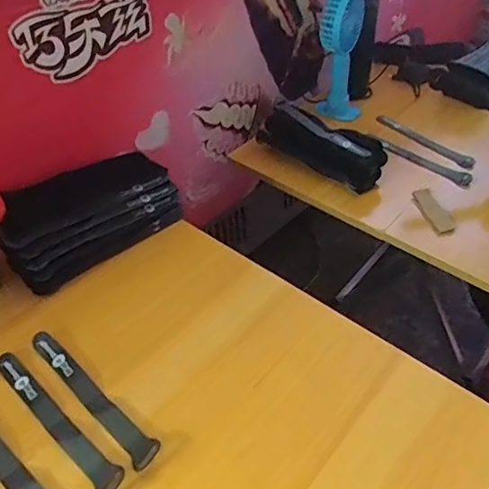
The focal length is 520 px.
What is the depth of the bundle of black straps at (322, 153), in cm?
83.2
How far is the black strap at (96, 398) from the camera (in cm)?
48.7
